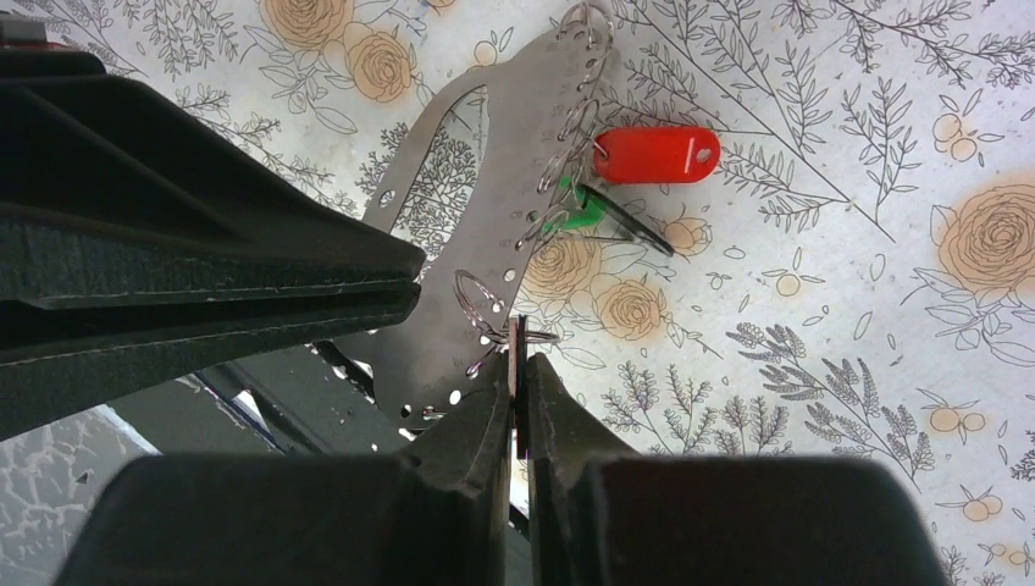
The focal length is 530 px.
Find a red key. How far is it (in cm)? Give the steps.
Location: (656, 155)
Opposite edges: (657, 127), (657, 182)
Span in pixels = 182 - 127 = 55 px
Actual span ~ 2.0 cm
Depth = focal length * actual span / span in pixels = 530 * 2.0 / 55 = 19.3 cm
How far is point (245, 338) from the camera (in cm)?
10.4
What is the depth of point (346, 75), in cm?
22.2
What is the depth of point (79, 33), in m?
0.236
